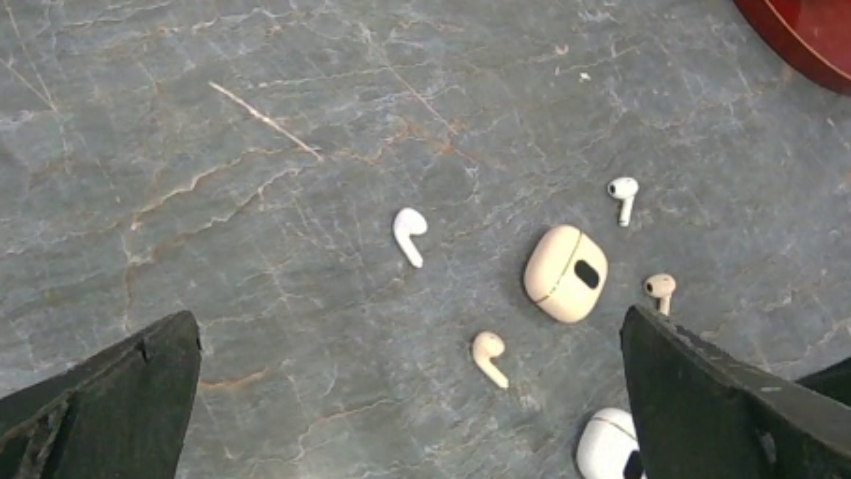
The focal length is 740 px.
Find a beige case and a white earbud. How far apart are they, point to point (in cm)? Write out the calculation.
Beige case: pixel (567, 266), depth ≈ 40.9 cm
White earbud: pixel (410, 221), depth ≈ 39.1 cm
Offset in the image plane ≈ 9.1 cm
Depth offset = 40.9 − 39.1 = 1.8 cm
Straight-line distance = √(offset in the image plane² + depth offset²) = √(9.1² + 1.8²) = 9.3 cm
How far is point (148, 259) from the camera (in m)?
0.332
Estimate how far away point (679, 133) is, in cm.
52.7
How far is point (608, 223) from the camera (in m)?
0.467
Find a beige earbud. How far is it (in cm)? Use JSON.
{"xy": [659, 285], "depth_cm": 45.5}
